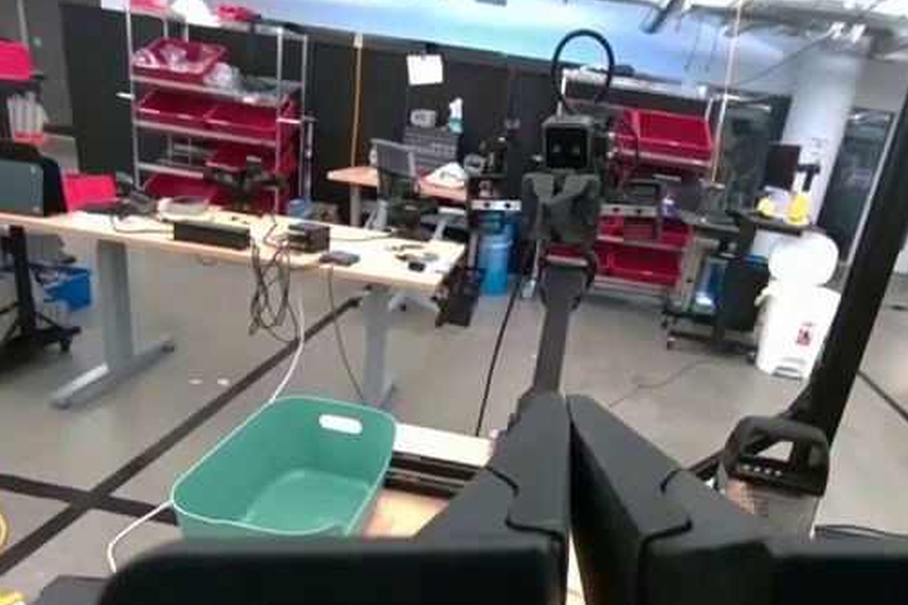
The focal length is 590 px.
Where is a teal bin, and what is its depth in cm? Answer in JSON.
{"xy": [287, 480], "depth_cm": 82.3}
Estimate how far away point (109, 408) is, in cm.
245.4
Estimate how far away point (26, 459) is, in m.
2.080
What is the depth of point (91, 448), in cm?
219.2
